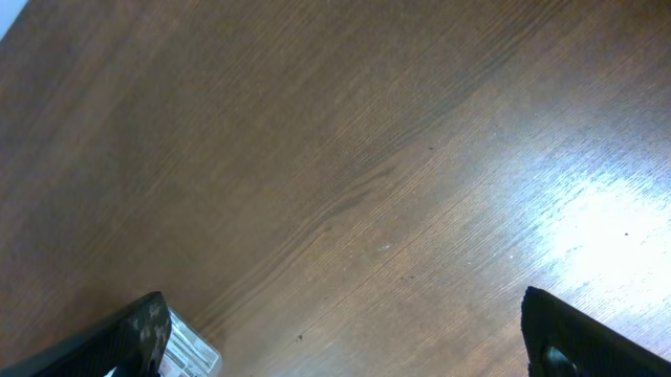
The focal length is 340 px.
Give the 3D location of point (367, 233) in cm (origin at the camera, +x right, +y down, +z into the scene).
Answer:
(3.9, 5.1, 38.2)

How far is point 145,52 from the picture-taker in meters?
0.38

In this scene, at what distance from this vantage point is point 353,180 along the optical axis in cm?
37.5

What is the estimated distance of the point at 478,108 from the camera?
1.150ft

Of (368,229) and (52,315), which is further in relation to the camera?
(52,315)

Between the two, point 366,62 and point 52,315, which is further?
point 52,315

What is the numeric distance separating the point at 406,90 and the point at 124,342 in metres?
0.34

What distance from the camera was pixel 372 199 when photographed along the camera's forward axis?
37.6 cm

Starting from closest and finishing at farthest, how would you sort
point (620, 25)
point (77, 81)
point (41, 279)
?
point (620, 25) → point (77, 81) → point (41, 279)

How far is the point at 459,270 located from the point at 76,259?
46.8cm

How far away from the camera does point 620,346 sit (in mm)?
67

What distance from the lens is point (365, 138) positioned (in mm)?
367

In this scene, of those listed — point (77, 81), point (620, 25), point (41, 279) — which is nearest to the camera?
point (620, 25)

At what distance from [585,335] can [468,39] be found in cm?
33.8

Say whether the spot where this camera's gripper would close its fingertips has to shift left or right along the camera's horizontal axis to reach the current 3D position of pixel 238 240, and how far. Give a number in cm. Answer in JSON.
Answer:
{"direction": "left", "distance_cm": 11.0}

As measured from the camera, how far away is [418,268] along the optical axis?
38.3 centimetres

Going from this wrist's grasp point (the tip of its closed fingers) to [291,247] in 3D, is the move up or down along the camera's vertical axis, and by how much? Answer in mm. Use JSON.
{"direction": "down", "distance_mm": 35}

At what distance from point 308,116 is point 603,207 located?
12.81 inches

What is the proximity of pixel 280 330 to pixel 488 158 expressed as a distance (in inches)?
12.21

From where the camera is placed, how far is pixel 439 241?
37.6 centimetres

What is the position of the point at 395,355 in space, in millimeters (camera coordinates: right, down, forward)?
(75, 200, 403)

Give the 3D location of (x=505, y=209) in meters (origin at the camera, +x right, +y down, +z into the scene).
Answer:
(0.186, 0.024, 0.363)

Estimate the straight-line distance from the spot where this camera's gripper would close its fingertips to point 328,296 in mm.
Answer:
318

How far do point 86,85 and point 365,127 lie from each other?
12.79 inches

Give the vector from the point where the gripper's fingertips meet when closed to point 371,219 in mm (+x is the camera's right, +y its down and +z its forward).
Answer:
(44, 1, 285)

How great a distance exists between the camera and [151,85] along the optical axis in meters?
0.38
